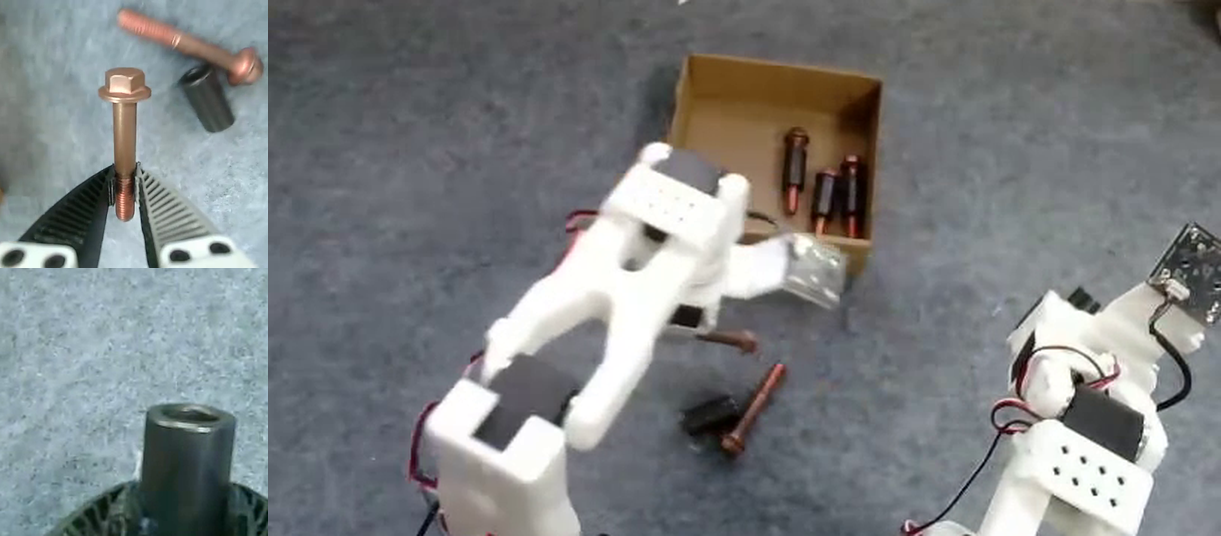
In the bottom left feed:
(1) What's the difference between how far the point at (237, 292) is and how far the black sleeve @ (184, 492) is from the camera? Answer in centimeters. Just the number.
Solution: 10.8
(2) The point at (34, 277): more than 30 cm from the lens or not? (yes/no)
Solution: No.
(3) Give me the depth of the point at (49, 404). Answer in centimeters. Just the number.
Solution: 23.2
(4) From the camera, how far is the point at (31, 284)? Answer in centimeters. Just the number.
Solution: 25.1
